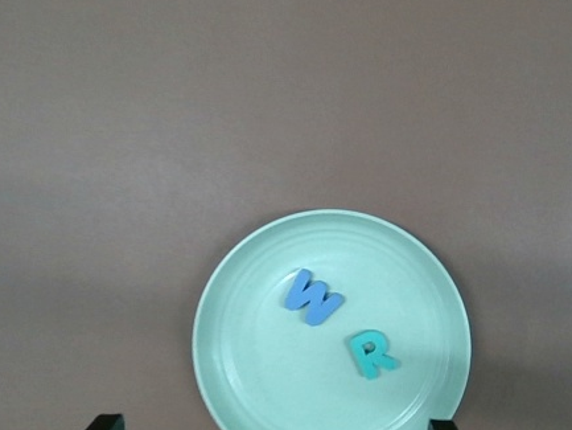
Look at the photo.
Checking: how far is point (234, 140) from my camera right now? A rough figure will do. 16 inches
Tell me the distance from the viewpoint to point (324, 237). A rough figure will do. 15 inches
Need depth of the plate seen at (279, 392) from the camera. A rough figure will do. 15 inches
